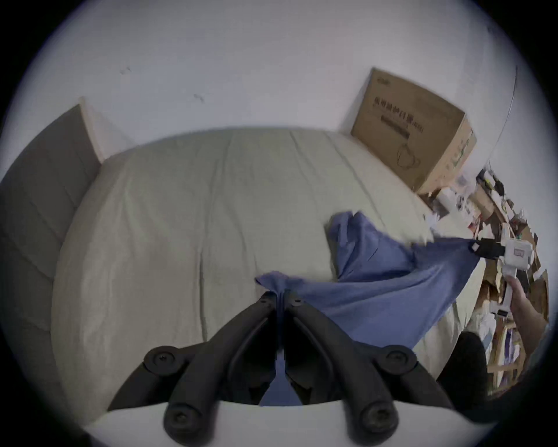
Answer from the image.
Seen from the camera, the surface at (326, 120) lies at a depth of 0.83 m.
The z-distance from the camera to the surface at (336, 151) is 0.69 m.
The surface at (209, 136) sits 0.62 m from the camera.
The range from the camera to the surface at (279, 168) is 0.52 m.
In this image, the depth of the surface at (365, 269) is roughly 0.32 m.
